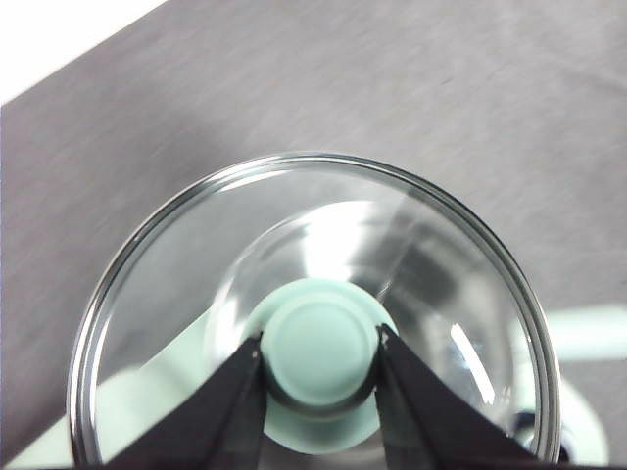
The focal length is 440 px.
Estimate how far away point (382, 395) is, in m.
0.108
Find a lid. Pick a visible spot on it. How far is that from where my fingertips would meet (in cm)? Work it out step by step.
Where the fingertips would meet: at (324, 342), depth ≈ 12.3 cm
Lid: at (384, 242), depth ≈ 18.4 cm
Ahead = object depth - fingertip depth = 18.4 - 12.3 = 6.1 cm
Right of the fingertips ≈ 2.5 cm
Down from the fingertips ≈ -2.7 cm
Total distance = sqrt(ahead^2 + right^2 + down^2) = sqrt(6.1^2 + 2.5^2 + (-2.7)^2) = 7.1 cm
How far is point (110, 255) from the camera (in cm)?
38.1
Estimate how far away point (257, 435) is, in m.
0.107
